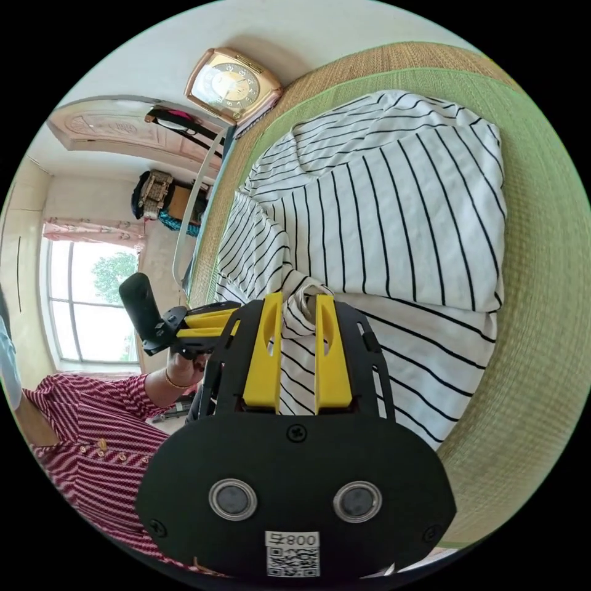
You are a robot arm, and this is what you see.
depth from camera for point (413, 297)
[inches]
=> approx. 4.8 inches
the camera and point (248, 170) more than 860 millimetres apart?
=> no
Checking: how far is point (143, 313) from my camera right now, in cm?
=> approx. 15.9 centimetres
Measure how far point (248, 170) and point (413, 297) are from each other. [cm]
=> approx. 50.0 centimetres
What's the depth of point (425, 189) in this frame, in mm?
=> approx. 111 millimetres
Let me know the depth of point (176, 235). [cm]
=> approx. 197.2 centimetres
